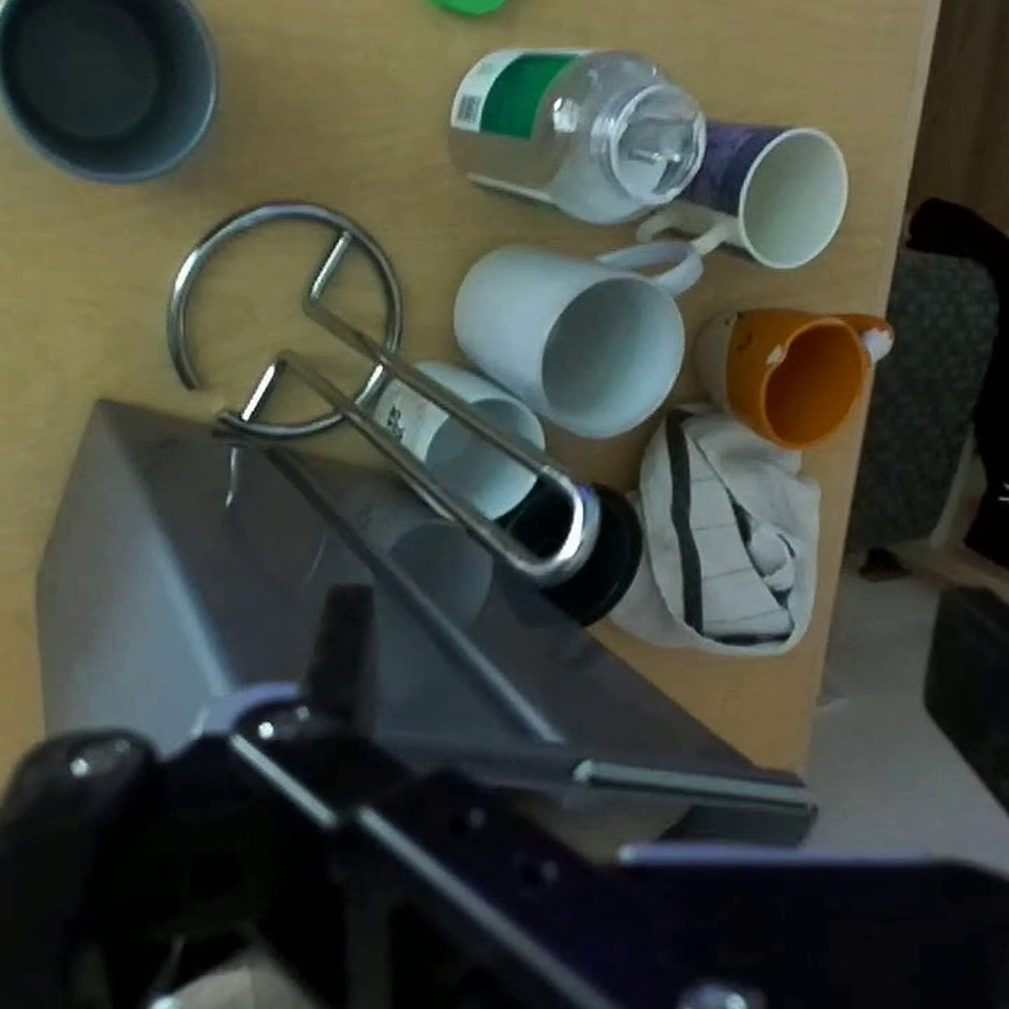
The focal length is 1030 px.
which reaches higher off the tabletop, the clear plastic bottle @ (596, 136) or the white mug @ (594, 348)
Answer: the clear plastic bottle
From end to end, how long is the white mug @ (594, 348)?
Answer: 13.0cm
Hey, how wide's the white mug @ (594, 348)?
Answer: 9.2cm
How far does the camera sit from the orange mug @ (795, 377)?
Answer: 69.6cm
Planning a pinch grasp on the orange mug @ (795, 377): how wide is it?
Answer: 10.6cm
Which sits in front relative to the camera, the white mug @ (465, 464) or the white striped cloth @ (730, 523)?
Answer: the white mug
